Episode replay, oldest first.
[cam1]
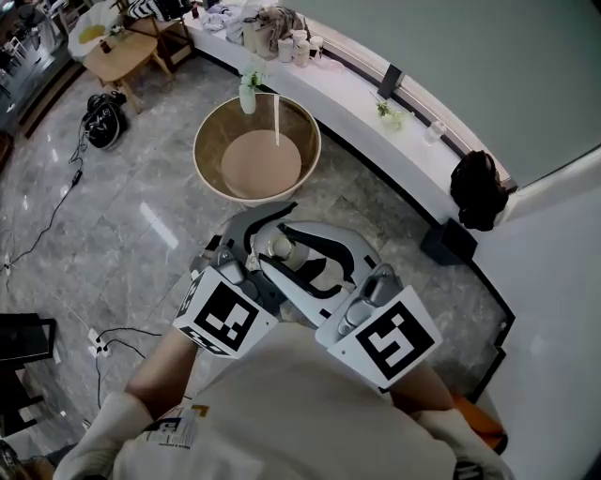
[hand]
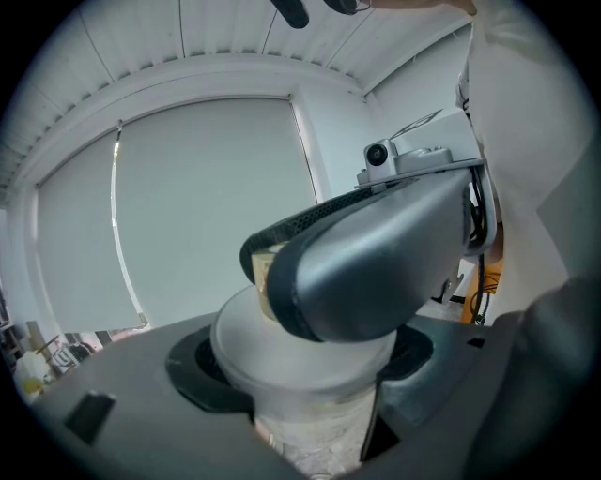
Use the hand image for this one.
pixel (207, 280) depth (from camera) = 37.2 inches
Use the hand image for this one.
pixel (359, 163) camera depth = 49.4 inches
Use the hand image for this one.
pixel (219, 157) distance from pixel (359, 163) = 50.2 inches
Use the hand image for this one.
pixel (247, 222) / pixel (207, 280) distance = 21.7 inches
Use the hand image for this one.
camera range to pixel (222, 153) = 37.9 inches
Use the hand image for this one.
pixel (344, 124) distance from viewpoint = 46.7 inches
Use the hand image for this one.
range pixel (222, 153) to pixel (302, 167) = 28.3 inches
